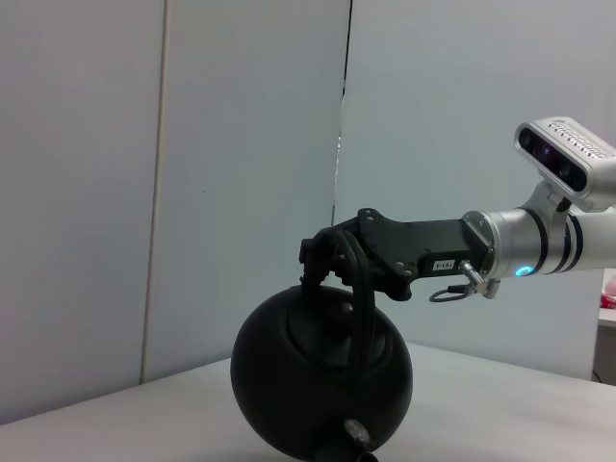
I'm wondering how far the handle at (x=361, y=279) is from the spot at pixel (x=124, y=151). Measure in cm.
31.2 centimetres
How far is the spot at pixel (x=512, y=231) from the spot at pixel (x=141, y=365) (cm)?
39.5 centimetres
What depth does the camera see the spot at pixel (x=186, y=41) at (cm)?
62.4 centimetres
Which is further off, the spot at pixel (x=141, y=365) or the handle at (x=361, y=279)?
the spot at pixel (x=141, y=365)
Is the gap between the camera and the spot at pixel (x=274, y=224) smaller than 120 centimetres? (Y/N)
Y
